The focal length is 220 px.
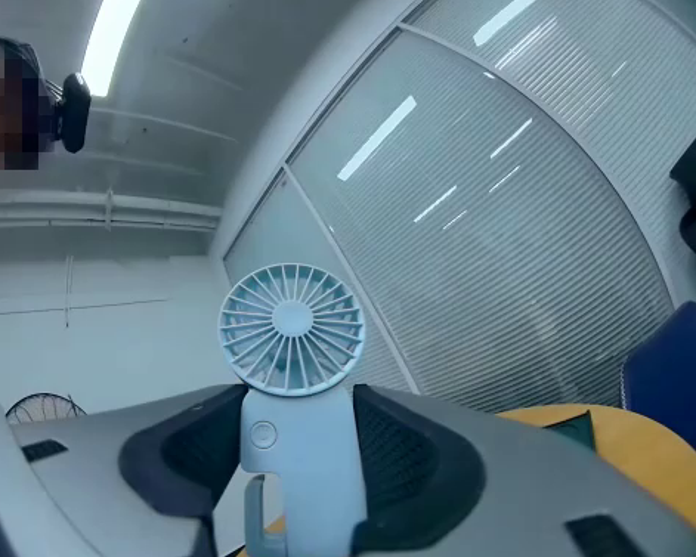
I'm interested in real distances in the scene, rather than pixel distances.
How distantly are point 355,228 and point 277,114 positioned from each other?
3.809ft

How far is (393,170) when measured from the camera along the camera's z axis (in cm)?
99.2

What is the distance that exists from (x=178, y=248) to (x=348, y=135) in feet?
6.582

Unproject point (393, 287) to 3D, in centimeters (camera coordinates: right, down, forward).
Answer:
(21.1, 4.1, 103.4)

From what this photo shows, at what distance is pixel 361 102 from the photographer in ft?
3.416

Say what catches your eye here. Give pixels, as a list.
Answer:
- round-grilled plastic fan (302, 469)

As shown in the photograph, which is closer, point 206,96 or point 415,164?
point 415,164

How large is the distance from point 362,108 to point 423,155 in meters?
0.464

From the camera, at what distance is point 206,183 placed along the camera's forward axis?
2048mm

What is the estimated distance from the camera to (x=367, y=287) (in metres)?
1.110

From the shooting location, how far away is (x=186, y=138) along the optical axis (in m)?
1.710

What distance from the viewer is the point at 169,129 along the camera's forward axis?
152.6cm

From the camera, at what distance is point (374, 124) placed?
101.6cm

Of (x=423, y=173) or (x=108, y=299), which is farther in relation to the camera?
(x=108, y=299)

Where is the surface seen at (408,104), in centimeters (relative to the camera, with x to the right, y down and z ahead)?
(32.1, -82.1, 91.1)

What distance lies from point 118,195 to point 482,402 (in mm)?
2567

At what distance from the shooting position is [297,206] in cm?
134.4
